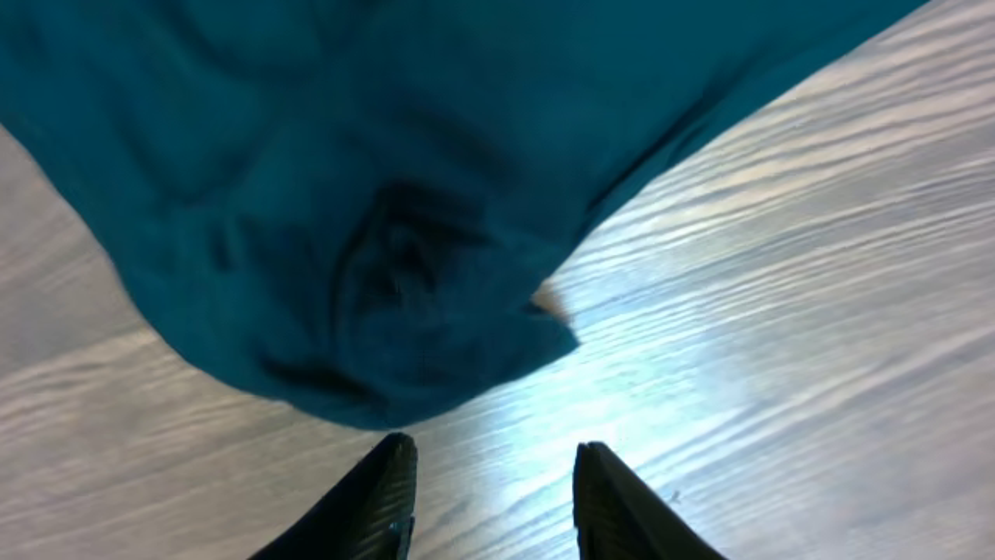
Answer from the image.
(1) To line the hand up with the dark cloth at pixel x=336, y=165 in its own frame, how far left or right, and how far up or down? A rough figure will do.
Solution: left: 7 centimeters, then up: 2 centimeters
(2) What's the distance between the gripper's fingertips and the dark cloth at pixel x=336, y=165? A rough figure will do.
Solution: 17 centimeters
